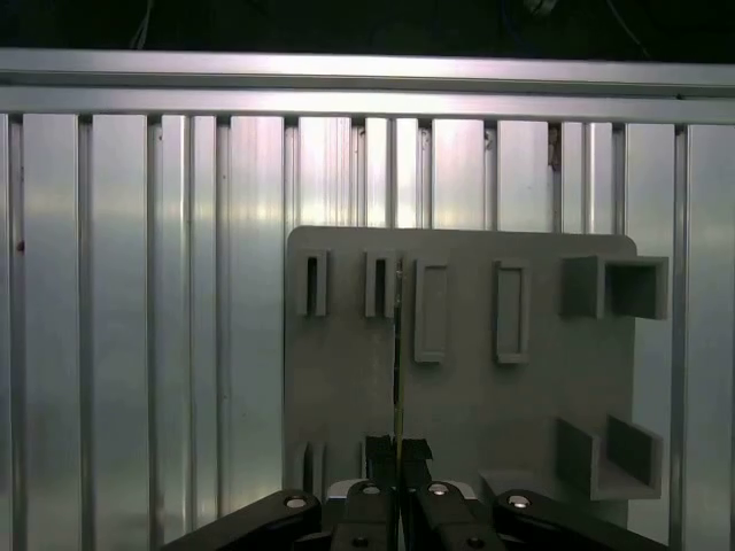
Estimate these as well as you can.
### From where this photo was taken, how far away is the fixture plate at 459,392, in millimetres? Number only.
264

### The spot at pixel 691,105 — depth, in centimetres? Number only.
27.6

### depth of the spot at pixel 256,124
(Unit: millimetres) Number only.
267

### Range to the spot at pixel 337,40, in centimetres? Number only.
106.3

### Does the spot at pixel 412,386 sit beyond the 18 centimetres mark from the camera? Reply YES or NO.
YES.

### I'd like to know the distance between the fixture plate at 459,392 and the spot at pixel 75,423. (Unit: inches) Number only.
8.9

